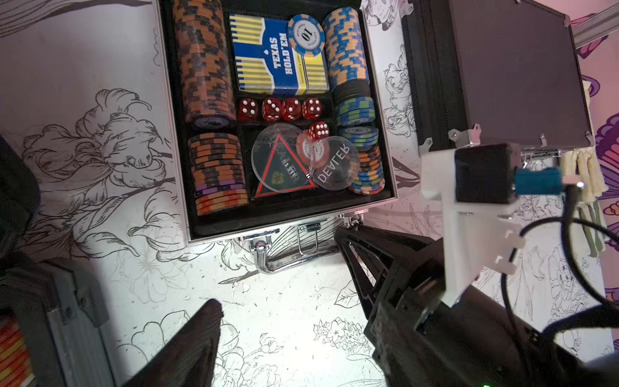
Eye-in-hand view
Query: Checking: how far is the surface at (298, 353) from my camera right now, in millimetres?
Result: Depth: 207 mm.
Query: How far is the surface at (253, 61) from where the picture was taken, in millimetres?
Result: Looks like 199 mm.
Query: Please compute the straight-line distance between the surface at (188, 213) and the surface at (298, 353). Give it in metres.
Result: roughly 0.160 m
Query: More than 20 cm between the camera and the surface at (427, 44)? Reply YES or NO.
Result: YES
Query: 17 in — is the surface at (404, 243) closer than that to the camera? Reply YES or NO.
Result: YES
